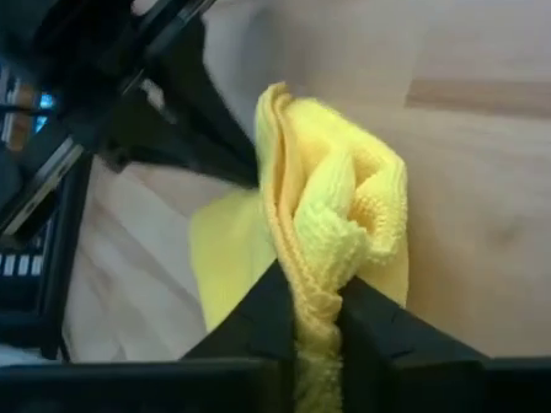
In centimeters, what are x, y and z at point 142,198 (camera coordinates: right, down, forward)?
(-11.3, -0.7, 34.0)

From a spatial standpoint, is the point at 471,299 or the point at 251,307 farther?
the point at 471,299

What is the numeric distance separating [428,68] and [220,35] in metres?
0.17

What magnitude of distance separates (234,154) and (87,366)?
16.1cm

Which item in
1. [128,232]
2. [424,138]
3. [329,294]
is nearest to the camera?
[329,294]

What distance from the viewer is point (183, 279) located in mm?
267

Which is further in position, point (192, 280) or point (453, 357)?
point (192, 280)

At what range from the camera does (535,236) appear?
0.365 ft

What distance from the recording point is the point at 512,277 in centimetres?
11.5

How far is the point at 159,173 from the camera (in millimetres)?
317

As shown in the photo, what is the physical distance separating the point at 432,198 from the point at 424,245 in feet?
0.05

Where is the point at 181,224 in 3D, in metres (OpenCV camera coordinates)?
(-0.065, 0.012, 0.279)

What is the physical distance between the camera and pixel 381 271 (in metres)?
0.12

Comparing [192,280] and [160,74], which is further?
[192,280]

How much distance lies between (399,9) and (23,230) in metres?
0.17

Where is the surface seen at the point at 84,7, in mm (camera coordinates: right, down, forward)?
(-76, -79, 158)

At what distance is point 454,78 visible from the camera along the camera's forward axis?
13.5cm

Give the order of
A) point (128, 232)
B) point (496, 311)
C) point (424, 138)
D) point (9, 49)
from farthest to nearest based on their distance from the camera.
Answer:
point (128, 232)
point (9, 49)
point (424, 138)
point (496, 311)

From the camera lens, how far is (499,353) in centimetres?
11.5

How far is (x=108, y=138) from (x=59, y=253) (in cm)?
38.6

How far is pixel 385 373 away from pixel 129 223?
330mm

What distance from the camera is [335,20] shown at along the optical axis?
183 mm

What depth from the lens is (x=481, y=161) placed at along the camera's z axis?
125 millimetres
